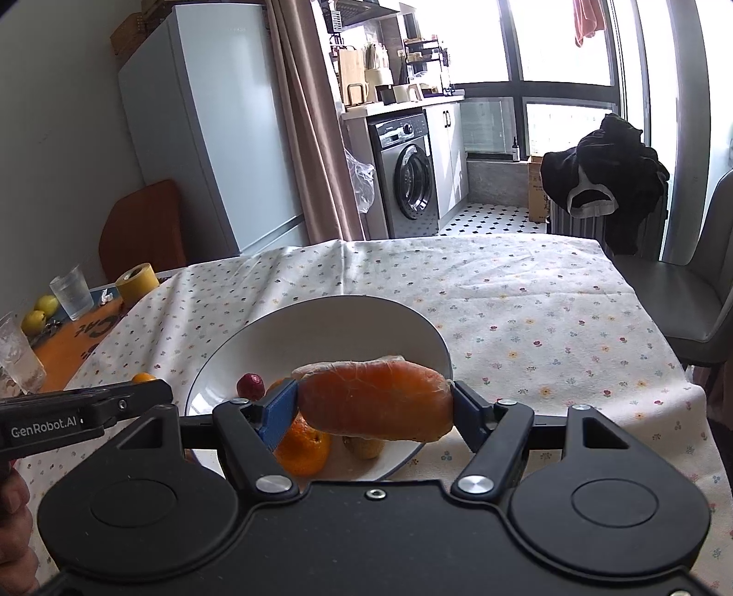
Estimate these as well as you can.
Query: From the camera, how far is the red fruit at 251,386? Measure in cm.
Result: 26.1 cm
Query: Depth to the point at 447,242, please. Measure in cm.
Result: 47.2 cm
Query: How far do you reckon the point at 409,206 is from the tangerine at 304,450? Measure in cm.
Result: 178.8 cm
